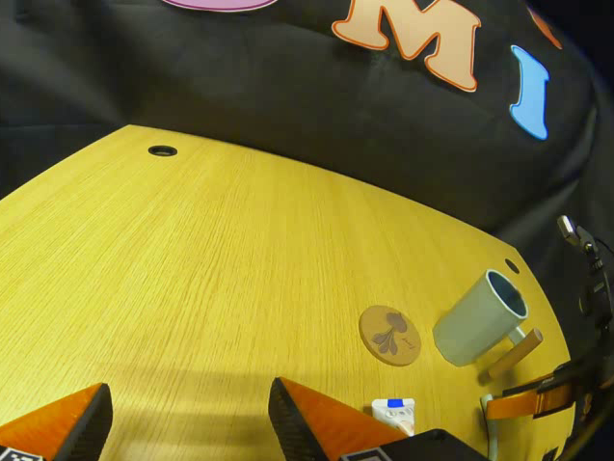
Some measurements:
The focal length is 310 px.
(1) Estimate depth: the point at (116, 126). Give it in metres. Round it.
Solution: ~0.55 metres
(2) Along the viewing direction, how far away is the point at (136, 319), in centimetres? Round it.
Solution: ~21 centimetres
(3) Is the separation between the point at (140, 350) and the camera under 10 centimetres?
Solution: No
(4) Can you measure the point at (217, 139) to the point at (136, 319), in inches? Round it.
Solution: ~21 inches
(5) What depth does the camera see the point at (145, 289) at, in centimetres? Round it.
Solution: ~24 centimetres
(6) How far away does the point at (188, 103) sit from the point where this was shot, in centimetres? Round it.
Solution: ~57 centimetres
